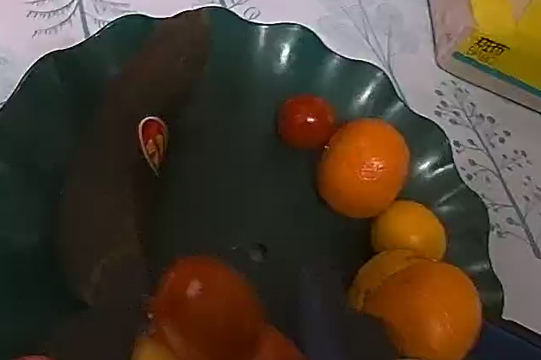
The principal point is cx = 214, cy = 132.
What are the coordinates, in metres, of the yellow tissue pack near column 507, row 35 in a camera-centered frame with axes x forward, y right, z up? (0.298, 0.187, 0.067)
